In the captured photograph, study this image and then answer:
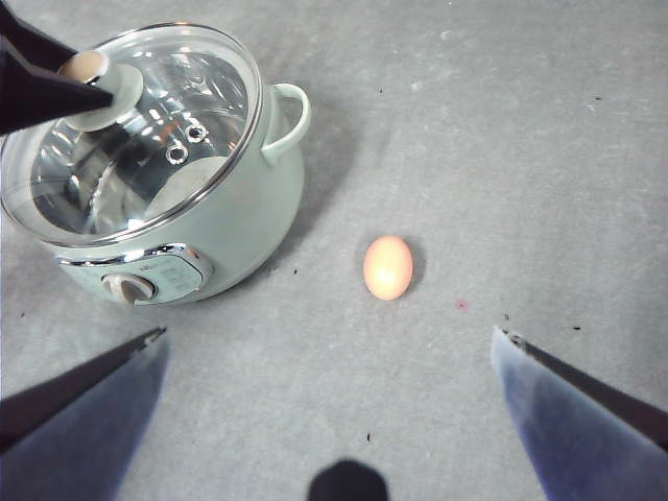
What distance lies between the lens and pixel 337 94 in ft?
1.81

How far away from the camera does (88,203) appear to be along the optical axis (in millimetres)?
448

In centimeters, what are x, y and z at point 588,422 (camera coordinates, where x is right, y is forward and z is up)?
(4.9, 9.4, -3.5)

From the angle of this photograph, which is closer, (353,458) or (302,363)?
(353,458)

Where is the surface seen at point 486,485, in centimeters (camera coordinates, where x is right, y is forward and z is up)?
(10.3, 33.8, -16.9)

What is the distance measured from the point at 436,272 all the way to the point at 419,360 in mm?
81

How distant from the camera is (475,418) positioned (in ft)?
1.18

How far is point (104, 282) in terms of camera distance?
1.226 feet

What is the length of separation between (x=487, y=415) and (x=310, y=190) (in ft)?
0.90

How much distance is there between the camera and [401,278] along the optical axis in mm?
396

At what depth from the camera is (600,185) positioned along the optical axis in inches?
16.82

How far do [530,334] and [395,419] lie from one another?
0.13 metres

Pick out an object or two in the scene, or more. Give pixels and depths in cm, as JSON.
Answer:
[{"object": "pot", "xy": [251, 219], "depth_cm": 39.3}, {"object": "side handle", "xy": [287, 120], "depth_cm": 40.6}]

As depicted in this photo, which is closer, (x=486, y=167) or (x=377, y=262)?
(x=377, y=262)

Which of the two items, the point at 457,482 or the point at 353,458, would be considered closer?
the point at 457,482

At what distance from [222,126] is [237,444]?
0.995 feet

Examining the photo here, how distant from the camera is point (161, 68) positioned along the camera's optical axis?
45.1cm

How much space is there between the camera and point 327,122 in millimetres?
536
